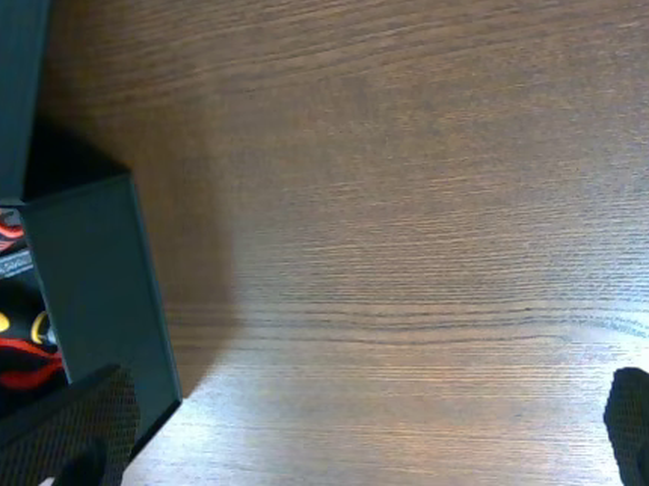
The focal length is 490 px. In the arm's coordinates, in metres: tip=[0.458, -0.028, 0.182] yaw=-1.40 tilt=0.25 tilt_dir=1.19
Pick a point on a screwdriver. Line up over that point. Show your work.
Screwdriver: pixel (5, 319)
Spot straight below the gripper: (445, 177)
Error right in the picture ≈ -0.304 m
Error up in the picture ≈ -0.113 m
Picture right, in the arm's axes = (cos(yaw), sin(yaw)) = (cos(-1.40), sin(-1.40)) = (0.170, -0.985)
Picture up, in the arm's axes = (-sin(yaw), cos(yaw)) = (0.985, 0.170)
Move = error right · picture right + error up · picture up = -0.304 · (0.170, -0.985) + (-0.113) · (0.985, 0.170) = (-0.163, 0.280) m
Goal = tip + move = (0.458, -0.028) + (-0.163, 0.280) = (0.295, 0.252) m
Distance to move = √((-0.163)² + 0.280²) = 0.324 m
Lined up already (within 0.02 m)? 0.324 ≥ 0.02, so no
